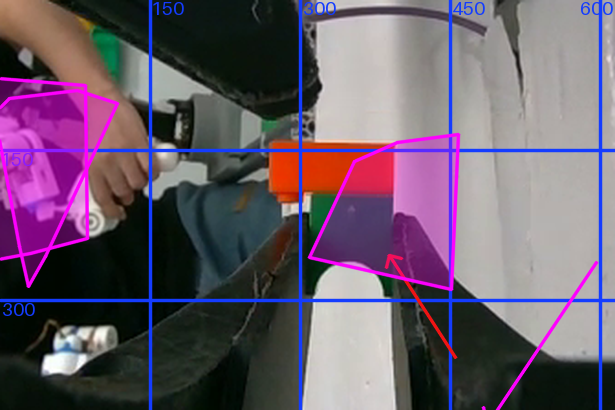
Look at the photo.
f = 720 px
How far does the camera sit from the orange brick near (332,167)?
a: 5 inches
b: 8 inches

a

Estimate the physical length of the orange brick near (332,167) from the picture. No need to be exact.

1 inch.

